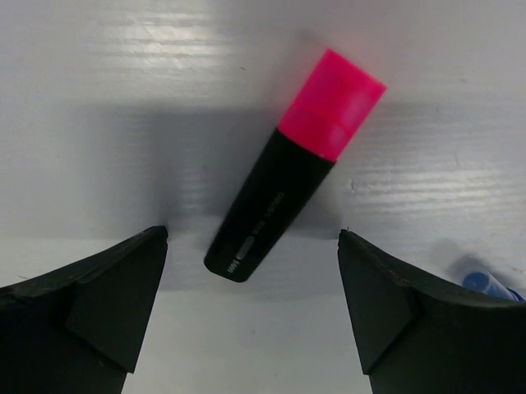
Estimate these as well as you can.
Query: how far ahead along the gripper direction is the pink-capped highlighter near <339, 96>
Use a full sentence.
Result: For the fingertips to be even with the pink-capped highlighter near <339, 96>, the arm must advance 1.5 centimetres.
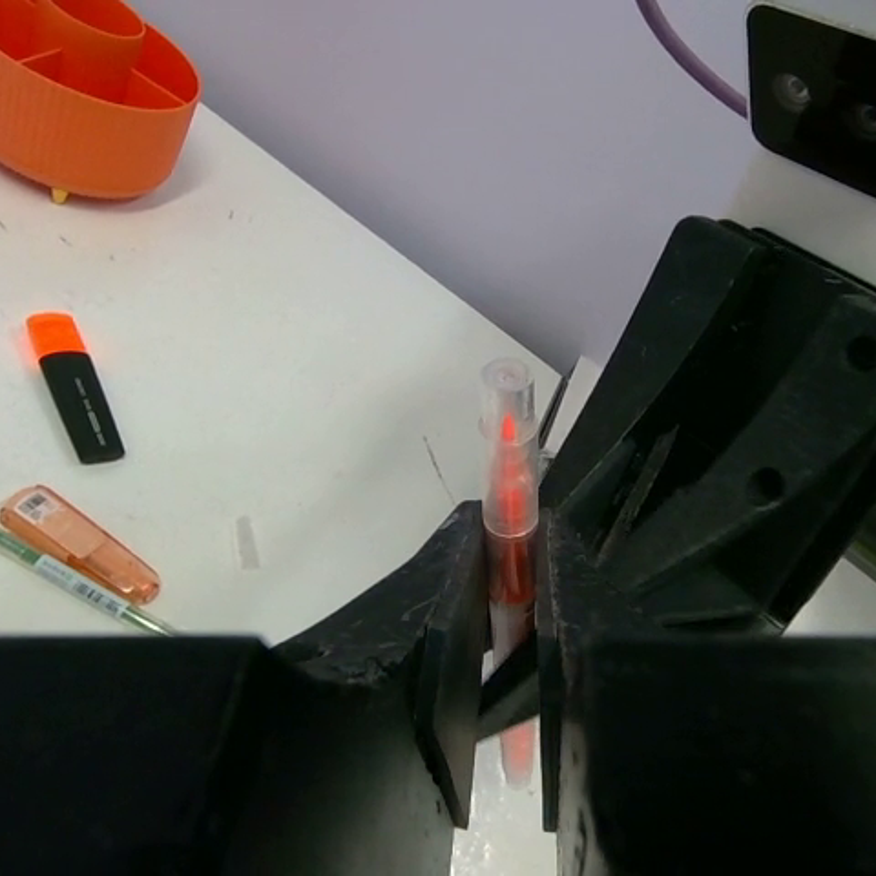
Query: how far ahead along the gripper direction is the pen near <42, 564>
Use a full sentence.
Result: For the fingertips to be even with the pen near <42, 564>, the arm must advance 9.5 centimetres.
